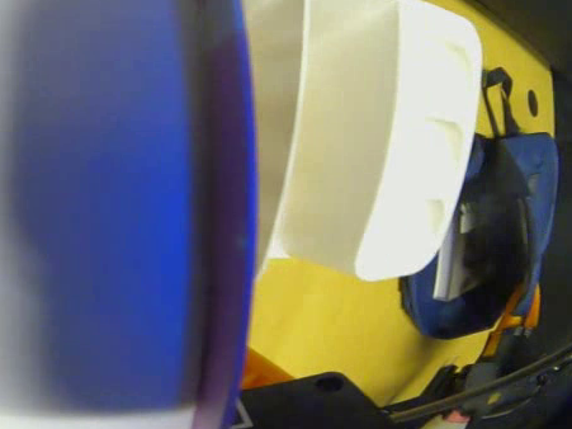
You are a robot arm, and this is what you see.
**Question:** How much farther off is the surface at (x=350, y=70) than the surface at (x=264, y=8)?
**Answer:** The front-to-back separation from the surface at (x=264, y=8) back to the surface at (x=350, y=70) is 5.9 centimeters.

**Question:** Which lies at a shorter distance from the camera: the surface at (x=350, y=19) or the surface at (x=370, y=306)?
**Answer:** Checking the surface at (x=350, y=19) against the surface at (x=370, y=306), the one with less depth is the surface at (x=350, y=19).

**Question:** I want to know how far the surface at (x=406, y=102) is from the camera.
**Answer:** The camera sees the surface at (x=406, y=102) at a depth of 29.9 centimeters.

